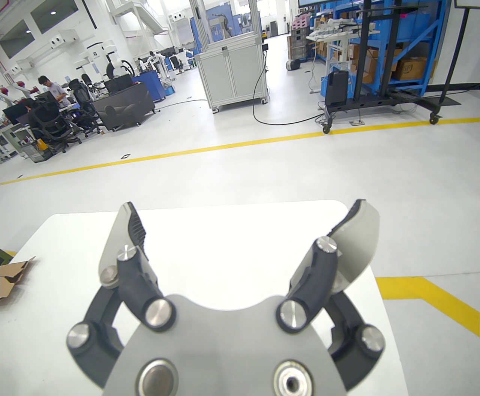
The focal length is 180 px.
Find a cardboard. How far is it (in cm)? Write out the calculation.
Pixel: (410, 69)
Edges: (409, 58), (410, 79)
Size in the image = √((410 - 409)² + (79 - 58)²) = 21 px
Actual size ≈ 22.1 cm
Depth = focal length · actual size / size in the image = 180 · 22.1 / 21 = 189.4 cm
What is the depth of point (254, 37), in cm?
219.9
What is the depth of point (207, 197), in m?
1.461
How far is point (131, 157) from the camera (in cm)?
235.2
